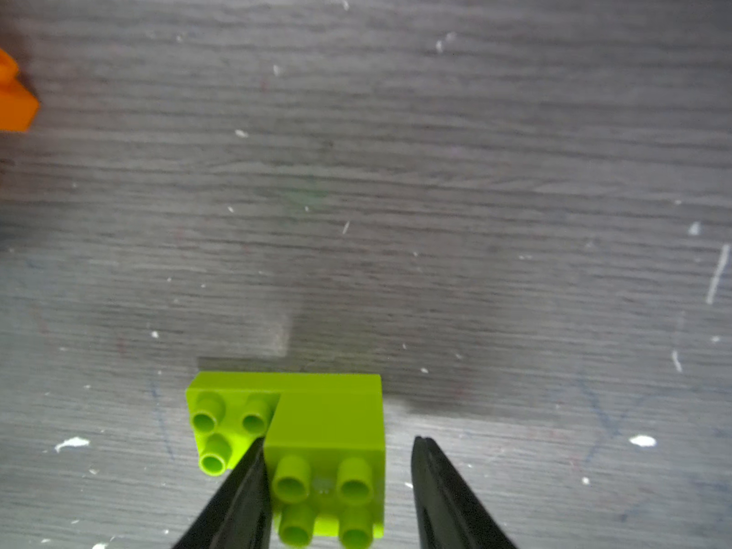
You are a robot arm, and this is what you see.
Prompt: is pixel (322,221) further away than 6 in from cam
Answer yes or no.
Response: no

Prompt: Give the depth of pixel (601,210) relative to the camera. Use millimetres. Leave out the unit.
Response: 82

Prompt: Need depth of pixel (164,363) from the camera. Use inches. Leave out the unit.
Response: 4.1

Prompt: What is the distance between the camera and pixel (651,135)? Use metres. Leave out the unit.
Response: 0.077

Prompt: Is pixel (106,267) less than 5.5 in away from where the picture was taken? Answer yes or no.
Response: yes

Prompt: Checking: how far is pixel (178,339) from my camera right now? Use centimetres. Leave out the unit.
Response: 10.0

